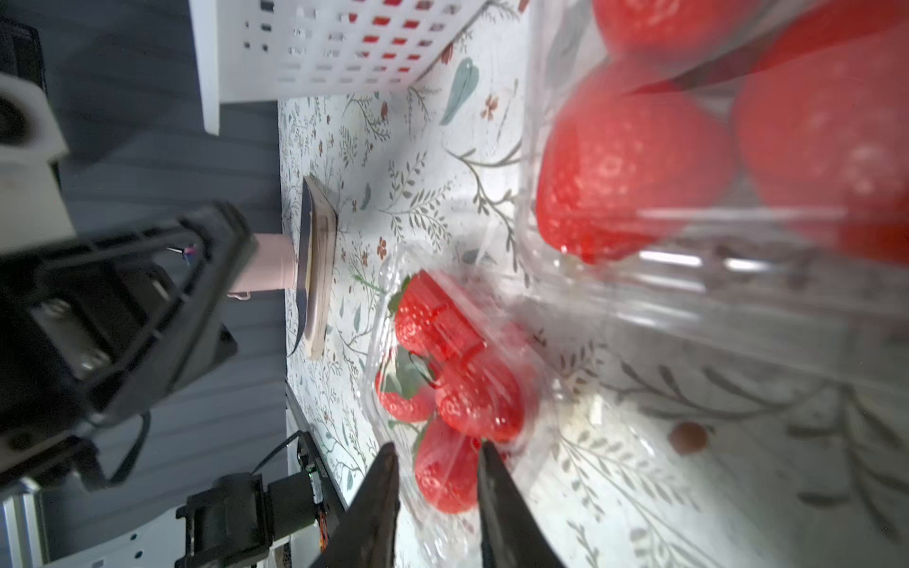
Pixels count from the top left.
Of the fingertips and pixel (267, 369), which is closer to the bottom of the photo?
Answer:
the fingertips
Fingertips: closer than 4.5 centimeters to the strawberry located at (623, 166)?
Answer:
no
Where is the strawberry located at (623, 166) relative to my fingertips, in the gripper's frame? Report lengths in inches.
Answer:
1.5 inches to the right, 3.1 inches up, 0.3 inches forward
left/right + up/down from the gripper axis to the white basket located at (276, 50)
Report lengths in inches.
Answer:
2.5 inches to the left, 4.2 inches up
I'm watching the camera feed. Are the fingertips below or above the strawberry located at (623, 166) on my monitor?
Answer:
below
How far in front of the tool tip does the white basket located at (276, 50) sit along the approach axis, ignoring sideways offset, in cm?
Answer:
8.3 centimeters
